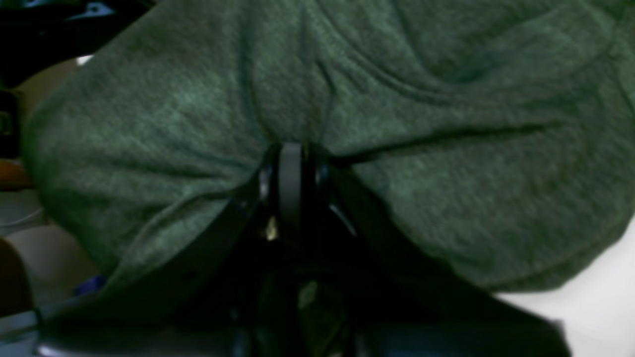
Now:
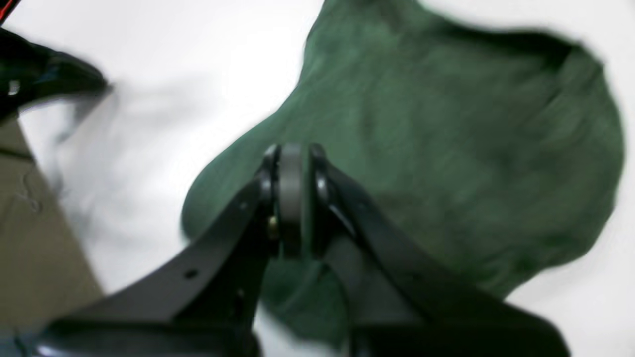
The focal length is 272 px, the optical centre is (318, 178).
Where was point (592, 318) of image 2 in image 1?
out of view
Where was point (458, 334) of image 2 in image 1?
on the gripper
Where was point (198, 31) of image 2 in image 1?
out of view
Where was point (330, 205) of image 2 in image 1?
on the gripper
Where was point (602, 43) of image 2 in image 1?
out of view
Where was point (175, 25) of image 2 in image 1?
out of view
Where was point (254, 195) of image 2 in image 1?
on the gripper
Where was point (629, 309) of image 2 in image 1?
out of view
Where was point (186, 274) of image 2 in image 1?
on the gripper
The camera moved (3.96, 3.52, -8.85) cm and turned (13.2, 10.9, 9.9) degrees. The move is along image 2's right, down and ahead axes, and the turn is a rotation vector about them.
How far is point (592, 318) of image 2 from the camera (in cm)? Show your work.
Match in image 1: out of view, so can't triangulate
Estimated depth ≈ 16.1 cm
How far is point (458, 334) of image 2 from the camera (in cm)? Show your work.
Match in image 1: it moves with the camera, so can't triangulate
Estimated depth ≈ 3.8 cm
